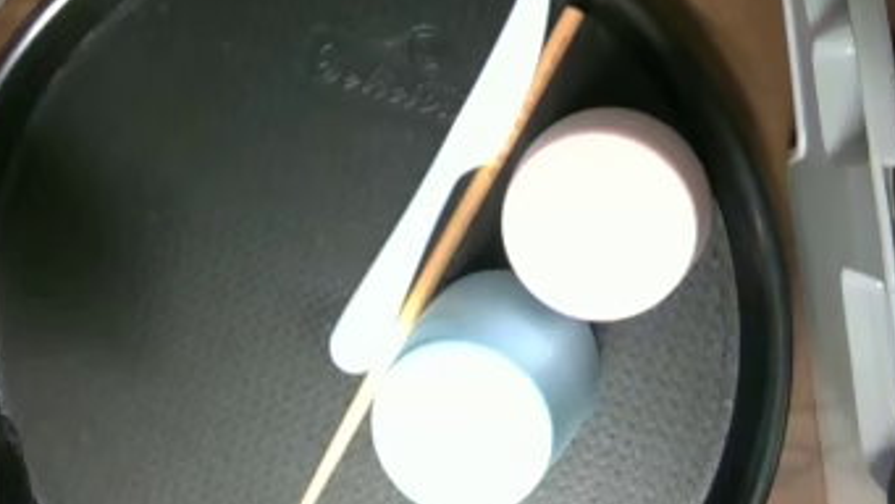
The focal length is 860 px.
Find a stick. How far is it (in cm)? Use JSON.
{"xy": [568, 22], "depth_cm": 32.7}
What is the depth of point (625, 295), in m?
0.25
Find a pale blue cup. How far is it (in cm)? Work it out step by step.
Location: (486, 389)
Opposite edges: (406, 349), (558, 452)
Apparent size = √((558 − 406)² + (452 − 349)²) = 184 px
Actual size ≈ 5.5 cm
Depth = focal length × actual size / apparent size = 860 × 5.5 / 184 = 25.7 cm
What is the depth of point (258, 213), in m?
0.36
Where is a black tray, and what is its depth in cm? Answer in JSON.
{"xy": [232, 82], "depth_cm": 36.3}
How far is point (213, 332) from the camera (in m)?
0.37
